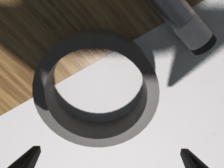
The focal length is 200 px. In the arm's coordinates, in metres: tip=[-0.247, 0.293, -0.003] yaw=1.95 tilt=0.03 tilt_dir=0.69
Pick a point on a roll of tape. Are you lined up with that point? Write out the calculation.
Roll of tape: pixel (83, 127)
Spot straight below the gripper: (111, 106)
Gap right in the picture ≈ -0.024 m
Gap up in the picture ≈ -0.014 m
Picture right, in the arm's axes = (cos(yaw), sin(yaw)) = (cos(1.95), sin(1.95)) = (-0.370, 0.929)
Picture up, in the arm's axes = (-sin(yaw), cos(yaw)) = (-0.929, -0.370)
Move = gap right · picture right + gap up · picture up = -0.024 · (-0.370, 0.929) + (-0.014) · (-0.929, -0.370) = (0.022, -0.017) m
Goal = tip + move = (-0.247, 0.293) + (0.022, -0.017) = (-0.225, 0.276) m
Length of the move = √(0.022² + (-0.017)²) = 0.028 m
Lined up (within 0.02 m)? 0.028 ≥ 0.02, so no
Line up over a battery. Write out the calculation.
Battery: pixel (185, 24)
Spot straight below the gripper: (111, 106)
Gap right in the picture ≈ 0.048 m
Gap up in the picture ≈ 0.075 m
Picture right, in the arm's axes = (cos(yaw), sin(yaw)) = (cos(1.95), sin(1.95)) = (-0.370, 0.929)
Picture up, in the arm's axes = (-sin(yaw), cos(yaw)) = (-0.929, -0.370)
Move = gap right · picture right + gap up · picture up = 0.048 · (-0.370, 0.929) + 0.075 · (-0.929, -0.370) = (-0.087, 0.017) m
Goal = tip + move = (-0.247, 0.293) + (-0.087, 0.017) = (-0.334, 0.310) m
Length of the move = √((-0.087)² + 0.017²) = 0.089 m
Lined up before the move (within 0.02 m)? 0.089 ≥ 0.02, so no
